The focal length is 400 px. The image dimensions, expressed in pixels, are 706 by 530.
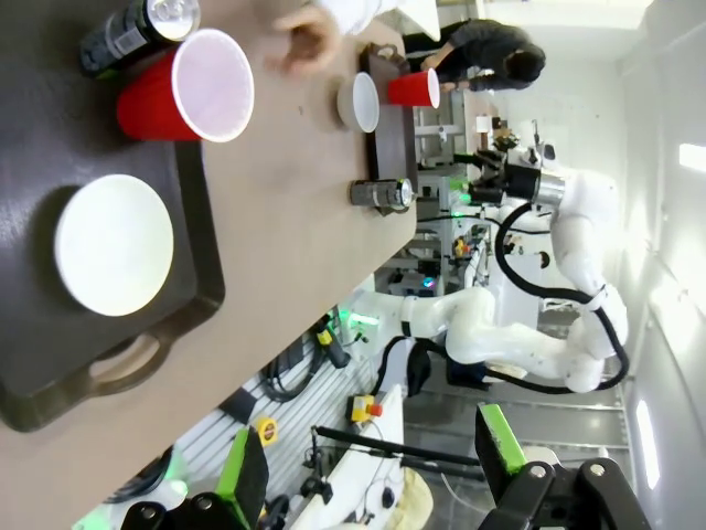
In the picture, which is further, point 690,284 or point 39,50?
point 690,284

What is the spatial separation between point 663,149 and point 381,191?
4.545m

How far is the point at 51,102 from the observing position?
0.853 feet

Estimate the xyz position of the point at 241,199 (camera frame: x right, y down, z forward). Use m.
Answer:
(-0.150, -0.108, 0.561)

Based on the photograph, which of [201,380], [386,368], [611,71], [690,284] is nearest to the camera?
[201,380]

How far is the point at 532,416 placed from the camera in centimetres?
395.3

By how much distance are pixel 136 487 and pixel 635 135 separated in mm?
5978

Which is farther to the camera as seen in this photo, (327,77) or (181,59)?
(327,77)

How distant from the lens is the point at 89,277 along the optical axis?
0.918ft

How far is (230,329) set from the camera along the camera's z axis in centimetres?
56.5

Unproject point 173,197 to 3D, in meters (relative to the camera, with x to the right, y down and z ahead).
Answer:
(-0.196, -0.088, 0.426)

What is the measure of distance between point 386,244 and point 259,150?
637 mm

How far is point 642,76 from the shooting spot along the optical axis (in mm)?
3640

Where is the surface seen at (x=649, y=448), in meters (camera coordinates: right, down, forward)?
(3.177, 1.823, 3.010)

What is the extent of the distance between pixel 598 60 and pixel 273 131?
19.137 ft

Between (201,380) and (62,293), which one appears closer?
(62,293)

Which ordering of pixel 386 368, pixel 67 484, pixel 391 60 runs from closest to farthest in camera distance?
1. pixel 67 484
2. pixel 391 60
3. pixel 386 368

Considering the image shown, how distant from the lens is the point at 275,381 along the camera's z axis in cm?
89.4

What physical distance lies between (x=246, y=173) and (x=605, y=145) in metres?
5.851

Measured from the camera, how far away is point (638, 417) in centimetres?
344.3

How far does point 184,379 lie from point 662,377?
14.980 ft

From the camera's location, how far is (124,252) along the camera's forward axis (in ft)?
1.026

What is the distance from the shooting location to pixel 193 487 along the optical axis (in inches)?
26.96
